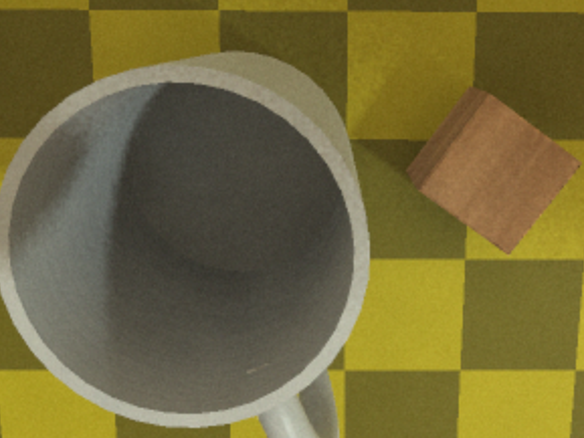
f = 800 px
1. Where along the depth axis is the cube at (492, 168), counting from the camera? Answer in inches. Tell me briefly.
Depth: 8.5 in.
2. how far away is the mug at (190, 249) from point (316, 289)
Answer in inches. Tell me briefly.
The distance is about 2.7 in.
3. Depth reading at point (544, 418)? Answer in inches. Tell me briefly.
It's about 10.5 in away.
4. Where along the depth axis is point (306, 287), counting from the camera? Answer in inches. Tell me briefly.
Depth: 8.3 in.
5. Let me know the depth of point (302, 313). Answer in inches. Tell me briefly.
The camera is 7.6 in from point (302, 313).
